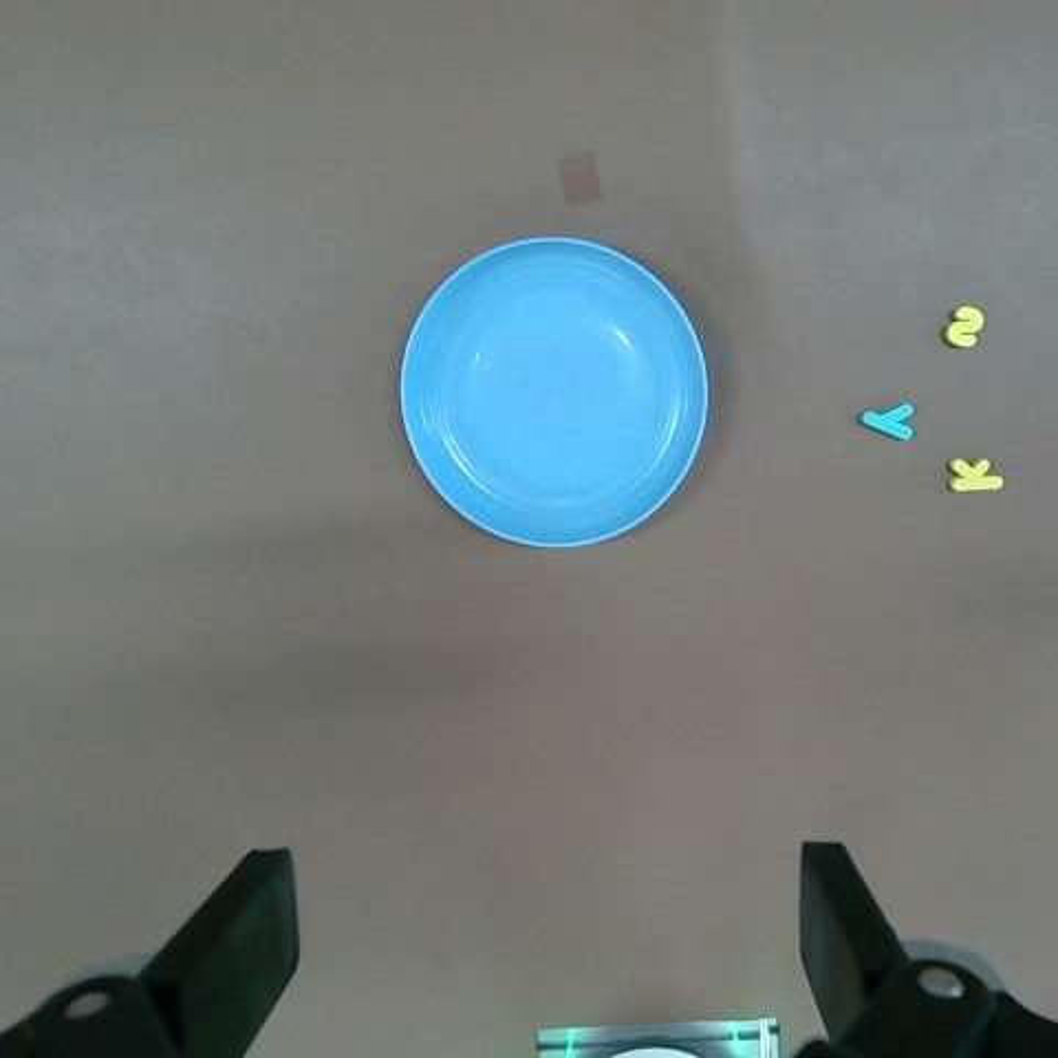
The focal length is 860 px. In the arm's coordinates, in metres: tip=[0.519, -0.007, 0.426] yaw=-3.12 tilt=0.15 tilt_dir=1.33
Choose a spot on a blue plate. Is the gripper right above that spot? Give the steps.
Blue plate: at (556, 391)
Where the gripper would land: (615, 483)
Offset right in the image ≈ -0.038 m
Offset up in the image ≈ 0.063 m
Image right, in the arm's axes = (cos(yaw), sin(yaw)) = (cos(-3.12), sin(-3.12)) = (-1.000, -0.022)
Image up, in the arm's axes = (-sin(yaw), cos(yaw)) = (0.022, -1.000)
Move = offset right × image right + offset up × image up = -0.038 × (-1.000, -0.022) + 0.063 × (0.022, -1.000) = (0.039, -0.062) m
Target = tip + move = (0.519, -0.007) + (0.039, -0.062) = (0.558, -0.069) m
Length of the move = √(0.039² + (-0.062)²) = 0.073 m
Lined up (within 0.02 m)? 0.073 ≥ 0.02, so no
